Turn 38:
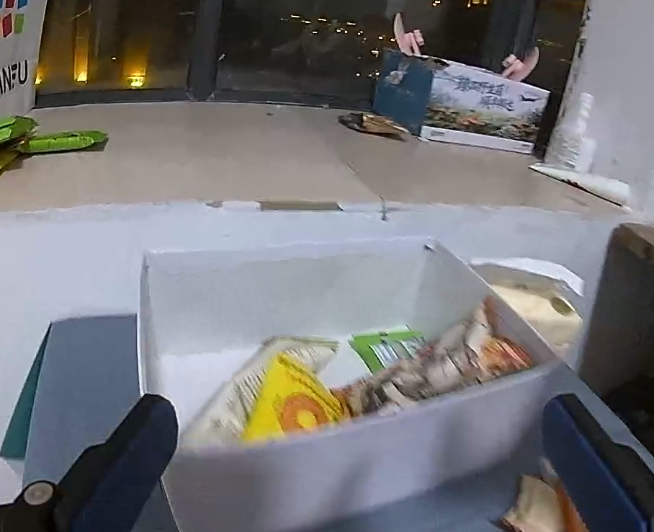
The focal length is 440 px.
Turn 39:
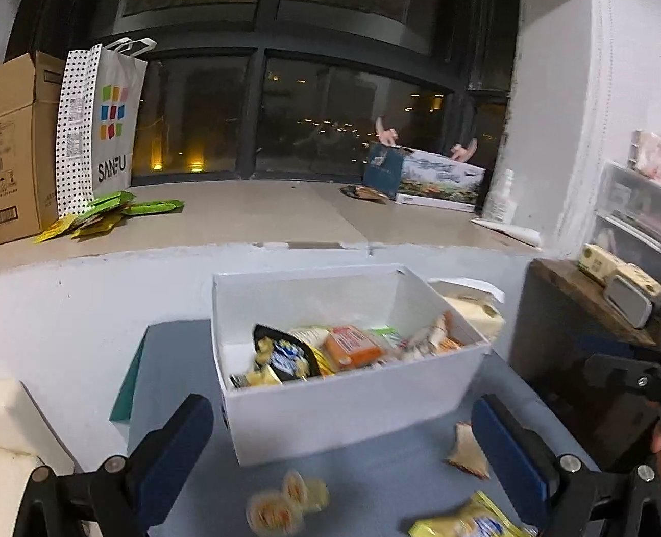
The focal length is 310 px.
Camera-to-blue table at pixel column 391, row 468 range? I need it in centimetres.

28.6

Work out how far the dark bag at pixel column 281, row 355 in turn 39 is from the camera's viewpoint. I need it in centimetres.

29.9

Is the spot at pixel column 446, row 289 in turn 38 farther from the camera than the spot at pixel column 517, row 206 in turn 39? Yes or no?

No.

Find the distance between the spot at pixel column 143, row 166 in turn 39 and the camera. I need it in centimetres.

83.6

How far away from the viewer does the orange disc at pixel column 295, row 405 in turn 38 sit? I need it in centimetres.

33.8

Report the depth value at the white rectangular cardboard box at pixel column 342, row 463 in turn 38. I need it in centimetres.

24.4

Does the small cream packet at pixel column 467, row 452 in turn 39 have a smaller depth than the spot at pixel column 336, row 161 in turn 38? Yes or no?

Yes.

